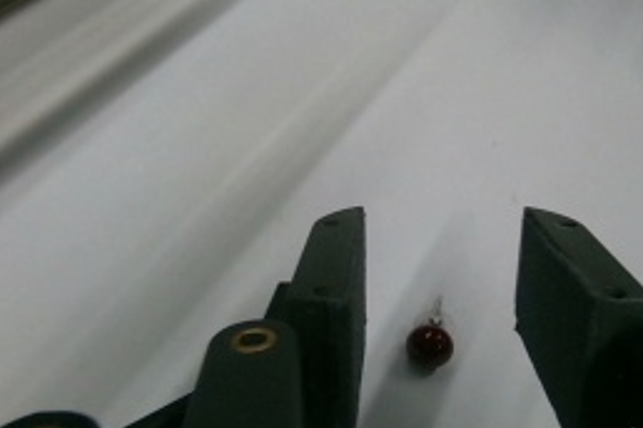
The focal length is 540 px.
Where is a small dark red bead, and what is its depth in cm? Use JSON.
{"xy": [429, 347], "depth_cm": 13.0}
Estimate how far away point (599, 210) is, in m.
0.17
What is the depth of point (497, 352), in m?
0.14
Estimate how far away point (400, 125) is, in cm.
17.8
